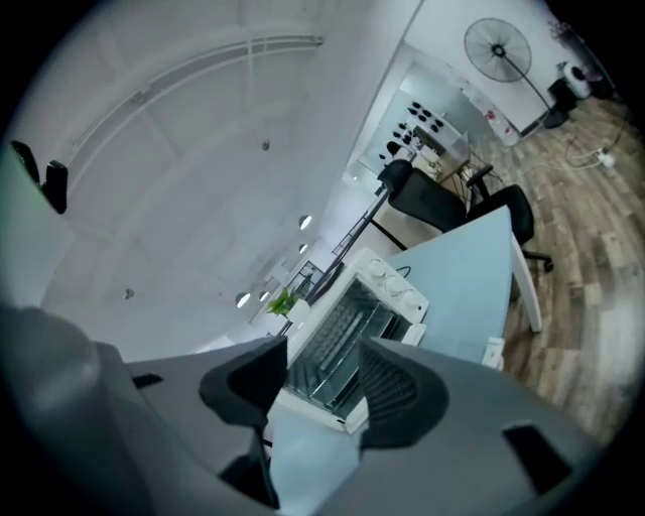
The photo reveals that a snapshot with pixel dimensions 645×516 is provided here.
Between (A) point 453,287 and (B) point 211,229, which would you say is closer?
(A) point 453,287

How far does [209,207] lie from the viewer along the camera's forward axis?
2394mm

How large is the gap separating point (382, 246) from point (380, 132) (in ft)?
14.70

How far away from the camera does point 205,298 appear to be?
11.523 ft

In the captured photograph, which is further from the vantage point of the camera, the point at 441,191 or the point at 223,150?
the point at 223,150

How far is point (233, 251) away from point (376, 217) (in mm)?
3808

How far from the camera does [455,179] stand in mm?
1131

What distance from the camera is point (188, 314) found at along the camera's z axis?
2.93 m

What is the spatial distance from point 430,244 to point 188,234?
11.376 feet

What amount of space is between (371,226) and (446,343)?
0.98 meters

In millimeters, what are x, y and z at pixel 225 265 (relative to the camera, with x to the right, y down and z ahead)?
(-2662, 113, 3702)

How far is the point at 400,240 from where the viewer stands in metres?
1.15

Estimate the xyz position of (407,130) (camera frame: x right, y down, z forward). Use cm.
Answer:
(225.0, -351.9, 303.7)

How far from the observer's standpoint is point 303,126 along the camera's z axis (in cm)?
275.1

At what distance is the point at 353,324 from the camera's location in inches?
22.42

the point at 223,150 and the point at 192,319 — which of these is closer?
the point at 223,150

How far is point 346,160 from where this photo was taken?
3.15 m

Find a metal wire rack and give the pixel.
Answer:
(339, 338)
